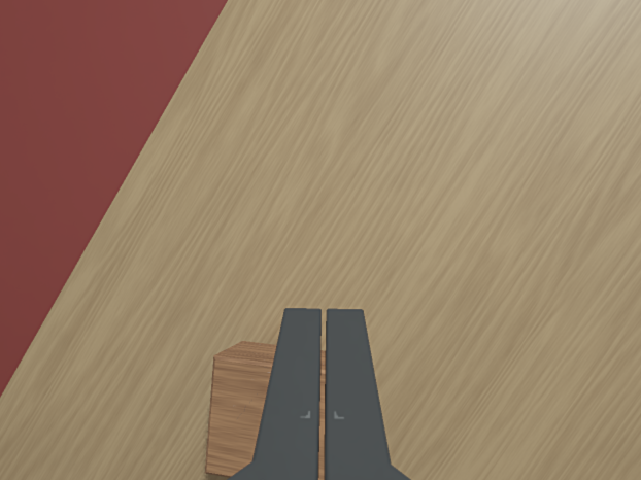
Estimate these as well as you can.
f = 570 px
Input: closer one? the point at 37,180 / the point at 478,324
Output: The point at 478,324.
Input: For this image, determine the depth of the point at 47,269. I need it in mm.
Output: ~270 mm.
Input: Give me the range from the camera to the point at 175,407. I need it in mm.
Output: ~256 mm.
